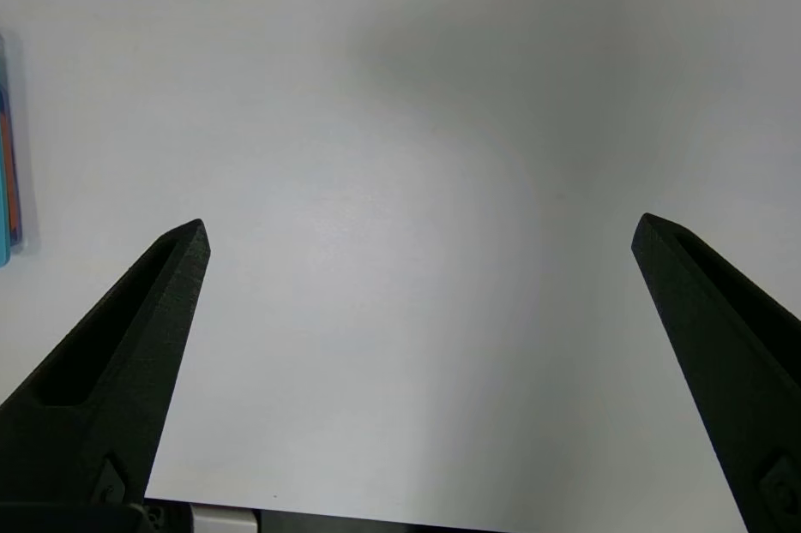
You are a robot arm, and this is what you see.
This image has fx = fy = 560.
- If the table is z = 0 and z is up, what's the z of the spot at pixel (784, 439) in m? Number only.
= 0.216
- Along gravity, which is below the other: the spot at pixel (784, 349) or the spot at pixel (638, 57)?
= spot at pixel (638, 57)
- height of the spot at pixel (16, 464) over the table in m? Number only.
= 0.226
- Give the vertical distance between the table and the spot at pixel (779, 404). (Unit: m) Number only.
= 0.214
